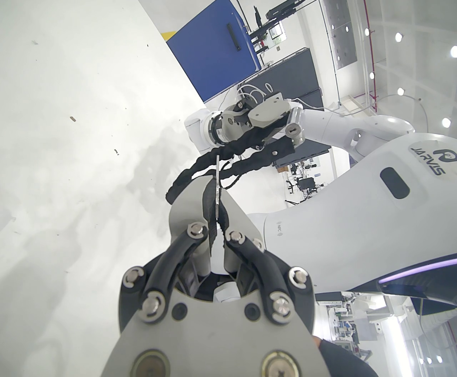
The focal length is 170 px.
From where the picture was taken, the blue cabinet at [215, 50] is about 38 inches away.
